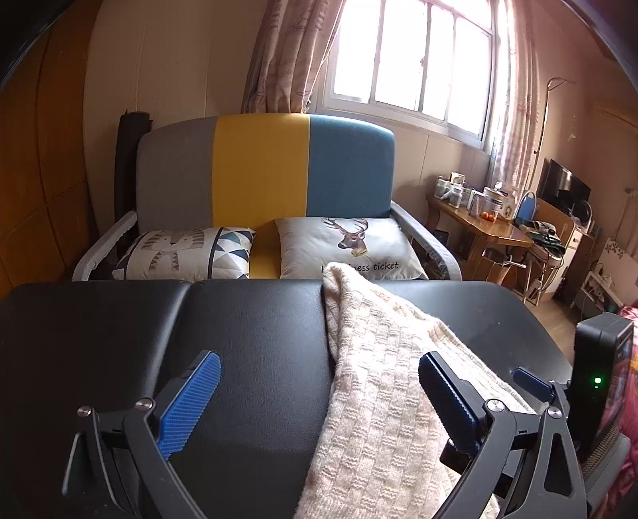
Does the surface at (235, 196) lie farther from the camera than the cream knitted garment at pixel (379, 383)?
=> Yep
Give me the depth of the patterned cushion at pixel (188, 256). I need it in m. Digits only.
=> 0.705
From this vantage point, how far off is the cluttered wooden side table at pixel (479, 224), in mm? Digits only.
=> 999
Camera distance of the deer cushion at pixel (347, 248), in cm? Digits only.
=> 82.6
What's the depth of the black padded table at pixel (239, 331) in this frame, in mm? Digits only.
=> 392
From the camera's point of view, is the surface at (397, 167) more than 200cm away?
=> Nope
